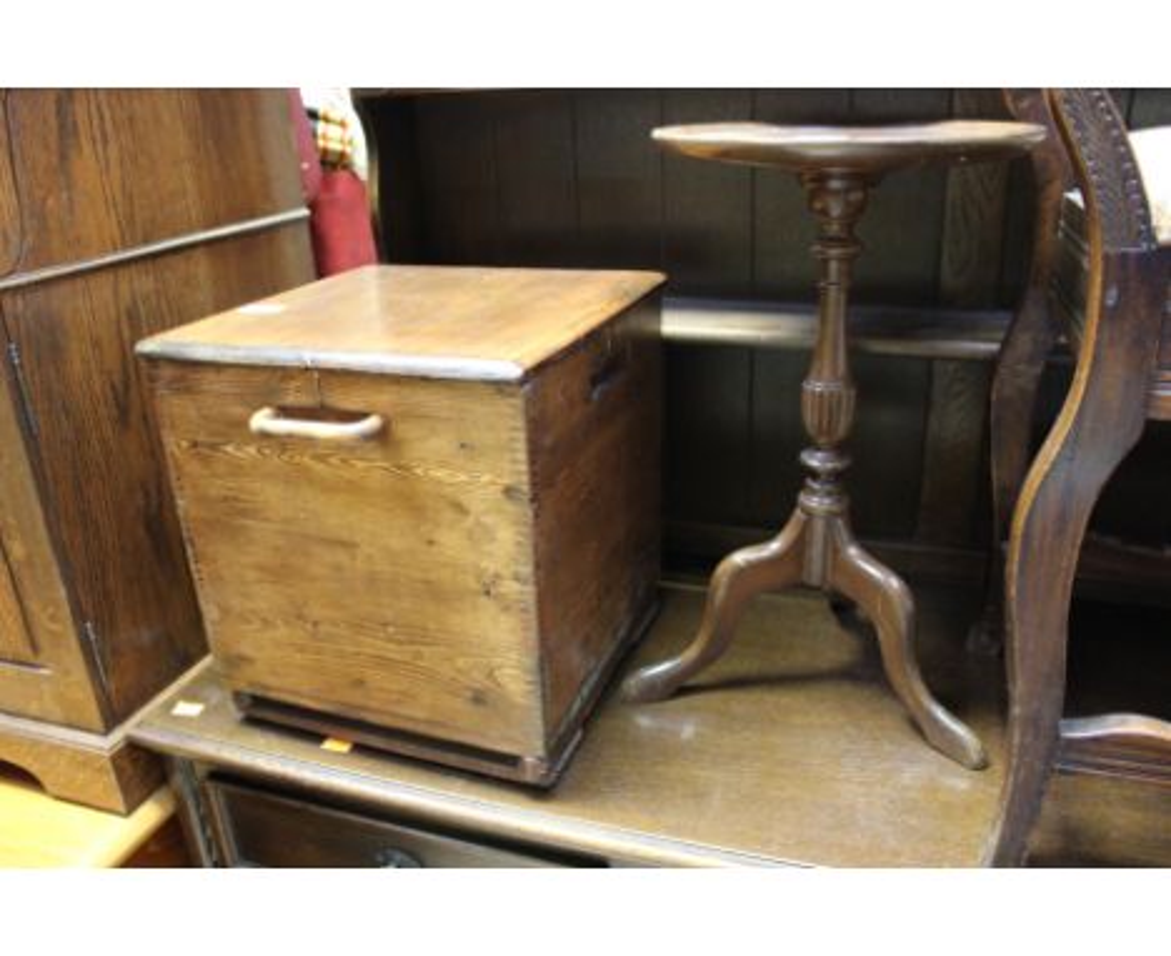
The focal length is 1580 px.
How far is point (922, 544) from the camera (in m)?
1.64
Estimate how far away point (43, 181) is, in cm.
131.2
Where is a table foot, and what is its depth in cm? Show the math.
Position in the image: (899, 644)
Opposite edges: (834, 524), (972, 769)
Span in the image = √((972 - 834)² + (769 - 524)²) = 281 px
Actual span ≈ 24.2 cm
Depth = focal length × actual span / span in the image = 1580 × 24.2 / 281 = 136.1 cm
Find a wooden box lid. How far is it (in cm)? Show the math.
Position in the image: (414, 321)
Opposite edges: (138, 346), (659, 281)
Span in the image = √((659 - 138)² + (346 - 281)²) = 525 px
Actual span ≈ 42.8 cm
Depth = focal length × actual span / span in the image = 1580 × 42.8 / 525 = 128.8 cm
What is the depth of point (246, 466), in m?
1.28
